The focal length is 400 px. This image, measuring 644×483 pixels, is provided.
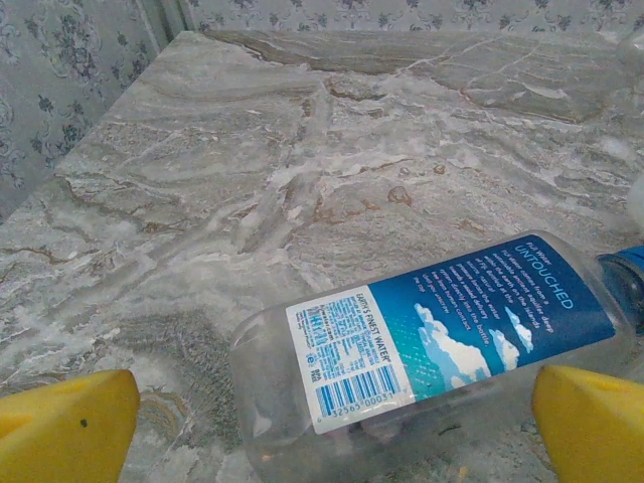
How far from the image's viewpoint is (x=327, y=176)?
0.244m

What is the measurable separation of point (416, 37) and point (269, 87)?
0.147 m

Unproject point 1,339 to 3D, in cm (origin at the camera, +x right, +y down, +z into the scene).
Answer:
(-15.6, 4.7, 18.7)

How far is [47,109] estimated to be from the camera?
12.17 inches

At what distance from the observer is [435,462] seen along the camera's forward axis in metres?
0.141

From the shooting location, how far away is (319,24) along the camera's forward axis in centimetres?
40.8

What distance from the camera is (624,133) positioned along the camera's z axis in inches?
9.85

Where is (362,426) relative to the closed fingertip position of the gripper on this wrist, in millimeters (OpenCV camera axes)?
(8, 15, 14)

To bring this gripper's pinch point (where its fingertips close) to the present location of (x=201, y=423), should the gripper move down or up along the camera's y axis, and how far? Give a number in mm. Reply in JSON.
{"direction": "down", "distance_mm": 37}

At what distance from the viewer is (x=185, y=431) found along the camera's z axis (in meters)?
0.154

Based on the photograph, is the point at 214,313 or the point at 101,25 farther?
the point at 101,25

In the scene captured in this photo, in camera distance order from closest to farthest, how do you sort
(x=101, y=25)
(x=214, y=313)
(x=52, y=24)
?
(x=214, y=313) → (x=52, y=24) → (x=101, y=25)

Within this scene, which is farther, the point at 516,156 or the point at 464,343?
the point at 516,156

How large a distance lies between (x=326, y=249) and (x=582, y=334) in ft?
0.404

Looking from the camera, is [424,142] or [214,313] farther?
[424,142]

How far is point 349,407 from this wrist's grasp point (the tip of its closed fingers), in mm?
17

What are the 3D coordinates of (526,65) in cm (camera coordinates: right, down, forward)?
(15.9, -14.1, 31.2)

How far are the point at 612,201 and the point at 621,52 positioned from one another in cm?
18.4

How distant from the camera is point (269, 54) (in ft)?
1.169

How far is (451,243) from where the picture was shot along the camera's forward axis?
0.668 feet

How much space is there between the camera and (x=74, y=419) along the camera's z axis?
0.072m

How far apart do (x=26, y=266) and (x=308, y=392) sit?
19.4cm

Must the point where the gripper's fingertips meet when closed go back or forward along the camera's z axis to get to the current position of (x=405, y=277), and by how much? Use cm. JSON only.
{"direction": "forward", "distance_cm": 3.6}

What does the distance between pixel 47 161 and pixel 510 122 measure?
34.8 cm

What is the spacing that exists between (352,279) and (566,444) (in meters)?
0.122

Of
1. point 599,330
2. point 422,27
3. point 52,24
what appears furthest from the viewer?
point 422,27

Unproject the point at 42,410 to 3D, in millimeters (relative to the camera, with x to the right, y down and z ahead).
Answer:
(-51, 30, 70)
